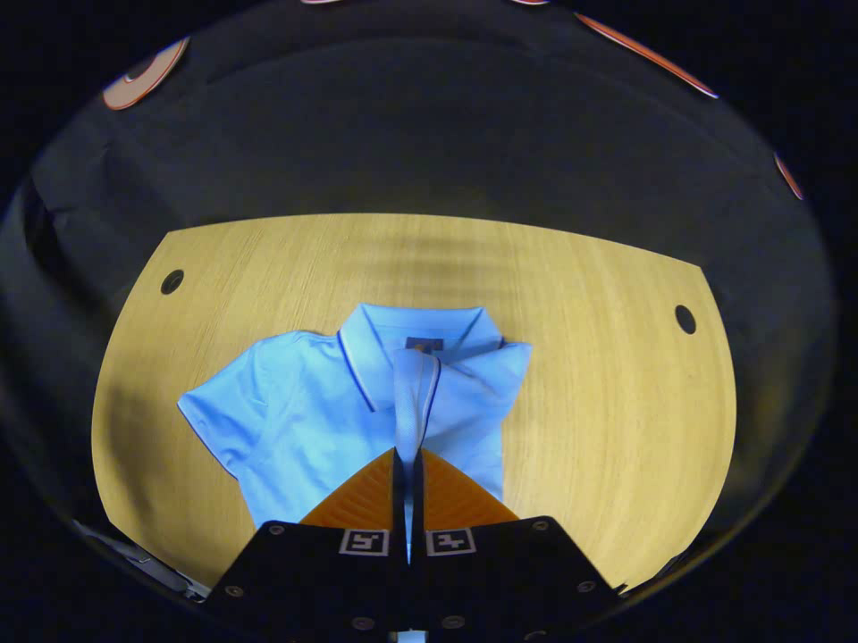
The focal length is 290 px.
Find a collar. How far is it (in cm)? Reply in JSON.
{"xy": [458, 333], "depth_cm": 29.8}
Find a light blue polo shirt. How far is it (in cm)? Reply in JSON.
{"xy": [362, 412], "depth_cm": 26.2}
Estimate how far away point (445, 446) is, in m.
0.23
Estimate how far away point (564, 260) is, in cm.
34.4
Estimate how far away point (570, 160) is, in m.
0.22
